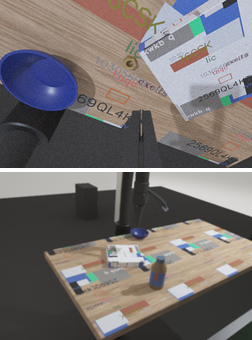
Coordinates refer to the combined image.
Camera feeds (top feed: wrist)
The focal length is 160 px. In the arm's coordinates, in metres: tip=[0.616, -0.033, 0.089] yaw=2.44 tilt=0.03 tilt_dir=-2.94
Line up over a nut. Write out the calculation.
Nut: pixel (129, 65)
Where the gripper would land: (140, 52)
Gap right in the picture ≈ -0.016 m
Gap up in the picture ≈ -0.017 m
Picture right, in the arm's axes = (cos(yaw), sin(yaw)) = (cos(2.44), sin(2.44)) = (-0.764, 0.645)
Picture up, in the arm's axes = (-sin(yaw), cos(yaw)) = (-0.645, -0.764)
Move = gap right × picture right + gap up × picture up = -0.016 × (-0.764, 0.645) + (-0.017) × (-0.645, -0.764) = (0.023, 0.003) m
Target = tip + move = (0.616, -0.033) + (0.023, 0.003) = (0.639, -0.030) m
Distance to move = √(0.023² + 0.003²) = 0.023 m
Lined up already (within 0.02 m)? 0.023 ≥ 0.02, so no
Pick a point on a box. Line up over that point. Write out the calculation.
Box: pixel (222, 48)
Where the gripper would land: (140, 52)
Gap right in the picture ≈ 0.096 m
Gap up in the picture ≈ 0.015 m
Picture right, in the arm's axes = (cos(yaw), sin(yaw)) = (cos(2.44), sin(2.44)) = (-0.764, 0.645)
Picture up, in the arm's axes = (-sin(yaw), cos(yaw)) = (-0.645, -0.764)
Move = gap right × picture right + gap up × picture up = 0.096 × (-0.764, 0.645) + 0.015 × (-0.645, -0.764) = (-0.083, 0.050) m
Target = tip + move = (0.616, -0.033) + (-0.083, 0.050) = (0.533, 0.017) m
Distance to move = √((-0.083)² + 0.050²) = 0.097 m
Lined up already (within 0.02 m)? 0.097 ≥ 0.02, so no
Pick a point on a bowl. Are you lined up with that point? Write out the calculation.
Bowl: pixel (38, 79)
Where the gripper would land: (140, 52)
Gap right in the picture ≈ -0.150 m
Gap up in the picture ≈ -0.039 m
Picture right, in the arm's axes = (cos(yaw), sin(yaw)) = (cos(2.44), sin(2.44)) = (-0.764, 0.645)
Picture up, in the arm's axes = (-sin(yaw), cos(yaw)) = (-0.645, -0.764)
Move = gap right × picture right + gap up × picture up = -0.150 × (-0.764, 0.645) + (-0.039) × (-0.645, -0.764) = (0.140, -0.067) m
Target = tip + move = (0.616, -0.033) + (0.140, -0.067) = (0.756, -0.100) m
Distance to move = √(0.140² + (-0.067)²) = 0.155 m
Lined up (within 0.02 m)? 0.155 ≥ 0.02, so no
